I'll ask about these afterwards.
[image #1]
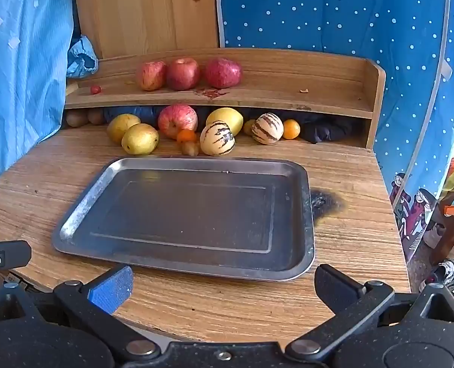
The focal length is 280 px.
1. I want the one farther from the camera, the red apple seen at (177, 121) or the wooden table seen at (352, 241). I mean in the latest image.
The red apple
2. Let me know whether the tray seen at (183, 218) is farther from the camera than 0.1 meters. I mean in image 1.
Yep
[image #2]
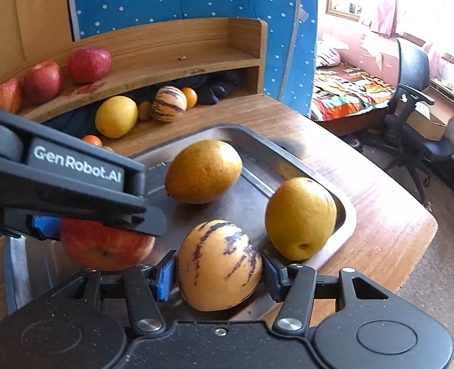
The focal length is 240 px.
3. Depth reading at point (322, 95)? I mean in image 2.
Roughly 1.223 meters
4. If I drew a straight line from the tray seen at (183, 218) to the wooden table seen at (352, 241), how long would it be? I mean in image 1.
Roughly 0.196 meters
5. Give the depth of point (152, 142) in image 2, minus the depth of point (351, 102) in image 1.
-0.138 meters
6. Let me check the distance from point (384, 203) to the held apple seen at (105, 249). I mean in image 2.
Roughly 0.263 meters
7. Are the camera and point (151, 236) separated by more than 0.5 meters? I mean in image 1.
Nope
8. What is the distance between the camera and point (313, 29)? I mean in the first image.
Roughly 0.451 meters
